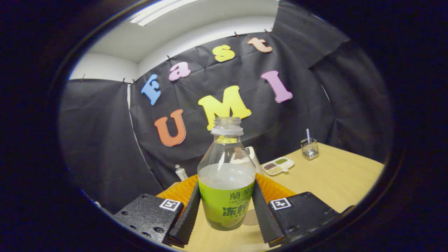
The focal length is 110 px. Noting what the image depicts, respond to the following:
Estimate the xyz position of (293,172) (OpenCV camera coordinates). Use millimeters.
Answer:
(319, 246, 433)

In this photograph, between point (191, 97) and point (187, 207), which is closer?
point (187, 207)

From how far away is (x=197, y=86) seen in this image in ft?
2.663

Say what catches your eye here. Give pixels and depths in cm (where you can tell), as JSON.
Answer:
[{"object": "orange ribbed coaster", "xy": [182, 191], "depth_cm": 9.1}, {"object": "small divided tray", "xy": [279, 165], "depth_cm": 54.0}, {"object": "small white tube", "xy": [181, 172], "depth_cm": 55.0}, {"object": "bottle", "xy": [226, 175], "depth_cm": 9.2}, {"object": "clear glass cup", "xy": [310, 148]}]

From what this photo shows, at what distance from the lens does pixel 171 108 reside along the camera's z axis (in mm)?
830

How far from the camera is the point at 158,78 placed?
852 millimetres

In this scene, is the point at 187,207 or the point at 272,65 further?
the point at 272,65

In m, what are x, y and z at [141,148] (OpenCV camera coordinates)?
(-0.800, 0.222, 0.814)

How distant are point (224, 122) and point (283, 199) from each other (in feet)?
0.317

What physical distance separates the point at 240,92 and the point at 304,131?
1.951 feet

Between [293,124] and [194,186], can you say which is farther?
[293,124]

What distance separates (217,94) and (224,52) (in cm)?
50.3

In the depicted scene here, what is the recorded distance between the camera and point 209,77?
80.1 cm

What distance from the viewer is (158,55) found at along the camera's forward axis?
35.26 inches

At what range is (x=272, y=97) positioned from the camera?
733mm

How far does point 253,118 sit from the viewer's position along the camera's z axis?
0.752 m

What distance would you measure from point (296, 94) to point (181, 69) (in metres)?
1.004

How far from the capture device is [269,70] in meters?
0.740
